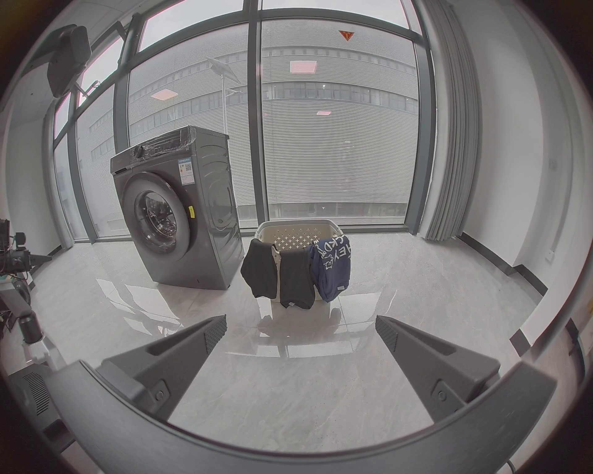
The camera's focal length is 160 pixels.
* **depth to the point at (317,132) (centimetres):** 115.5
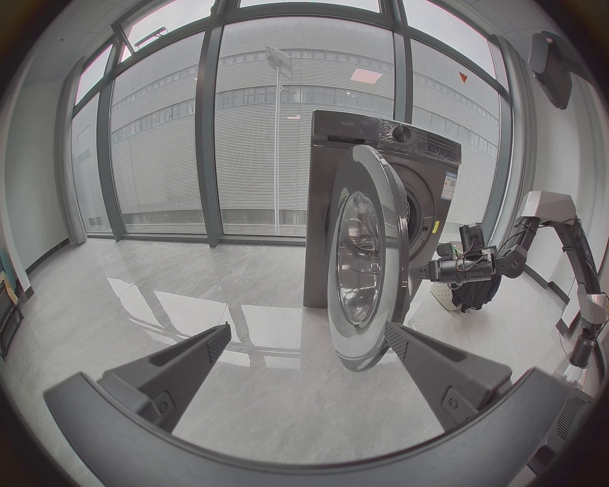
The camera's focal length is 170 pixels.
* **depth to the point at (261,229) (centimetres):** 142.7
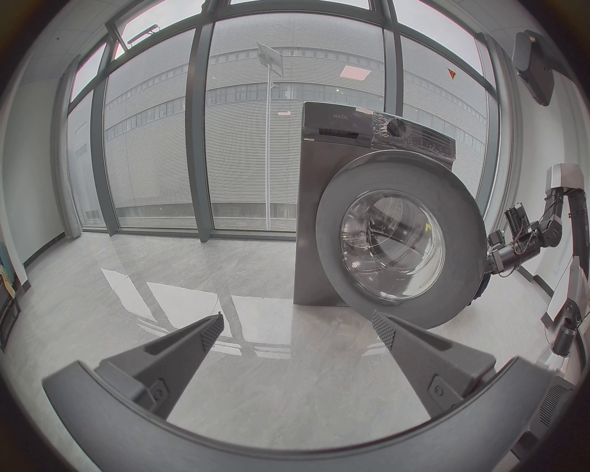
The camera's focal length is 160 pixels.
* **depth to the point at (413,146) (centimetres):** 40.4
